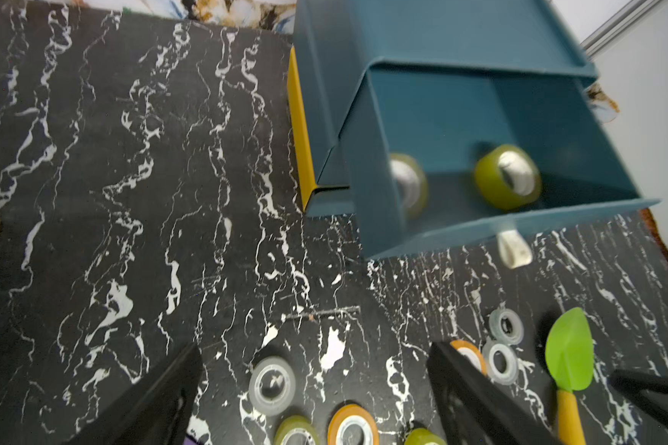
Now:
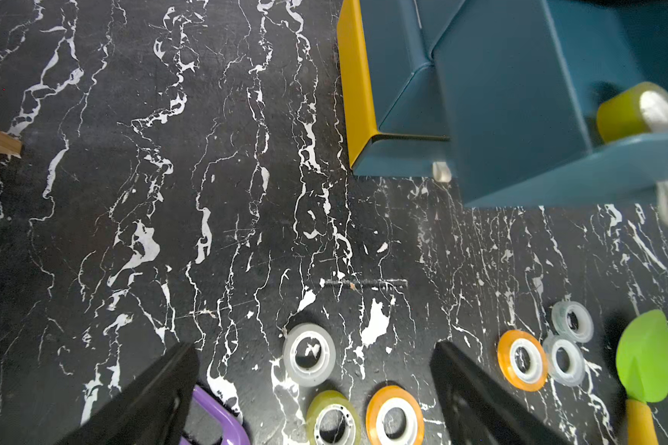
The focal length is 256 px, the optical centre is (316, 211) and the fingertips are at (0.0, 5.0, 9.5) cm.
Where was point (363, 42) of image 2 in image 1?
[303, 109]
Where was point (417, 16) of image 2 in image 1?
[330, 104]
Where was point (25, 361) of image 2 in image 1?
[9, 426]
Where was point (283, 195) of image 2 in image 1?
[245, 241]
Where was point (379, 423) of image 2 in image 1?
[338, 440]
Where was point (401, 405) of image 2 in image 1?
[357, 421]
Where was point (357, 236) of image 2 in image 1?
[313, 271]
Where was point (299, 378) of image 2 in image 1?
[264, 409]
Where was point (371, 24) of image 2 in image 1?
[306, 97]
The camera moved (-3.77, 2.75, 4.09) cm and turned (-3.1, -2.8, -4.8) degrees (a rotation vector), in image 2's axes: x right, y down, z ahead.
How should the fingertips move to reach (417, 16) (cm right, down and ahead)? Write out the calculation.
In image 1: (330, 104)
Lens distortion: small
Without the rotation = (330, 104) rotated by (3.1, 2.8, 4.8) degrees = (353, 89)
Parallax in y = 89 - 16 = 73 px
Pixels from centre = 89 - 211 = -122 px
Depth = (focal length * move down - pixels from centre * move ahead) / parallax = (256 * 2.75 - (-122) * 4.09) / 73 = (704 - (-498.98)) / 73 = 1202.98 / 73 = 16.5 cm
Right of the camera ≈ 6.5 cm
Down from the camera ≈ -11.9 cm
Offset = (right, down, depth) - fingertips = (6.5, -11.9, 16.5) - (0.0, 5.0, 9.5) = (6.5, -16.9, 7.0) cm
Between the fingers? no
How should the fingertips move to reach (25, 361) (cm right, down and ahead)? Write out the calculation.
In image 1: (9, 426)
Lens distortion: small
Without the rotation = (9, 426) rotated by (3.1, 2.8, 4.8) degrees = (34, 370)
Parallax in x = 34 - 25 = 9 px, too small to triangulate
Estimated depth ≈ 19.8 cm
Right of the camera ≈ -22.6 cm
Down from the camera ≈ 11.0 cm
Offset = (right, down, depth) - fingertips = (-22.6, 11.0, 19.8) - (0.0, 5.0, 9.5) = (-22.6, 6.0, 10.3) cm
Between the fingers? no
